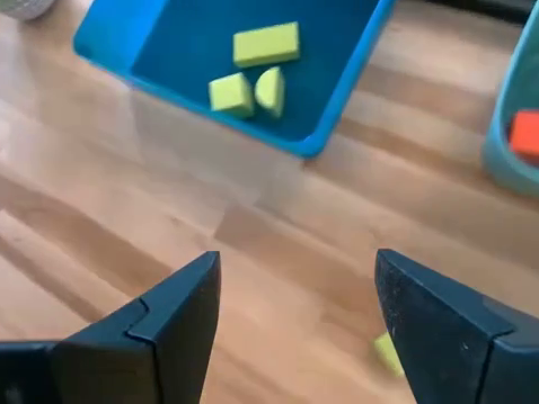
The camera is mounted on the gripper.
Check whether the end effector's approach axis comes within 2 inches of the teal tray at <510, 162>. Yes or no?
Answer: no
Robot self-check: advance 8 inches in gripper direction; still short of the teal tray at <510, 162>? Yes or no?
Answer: no
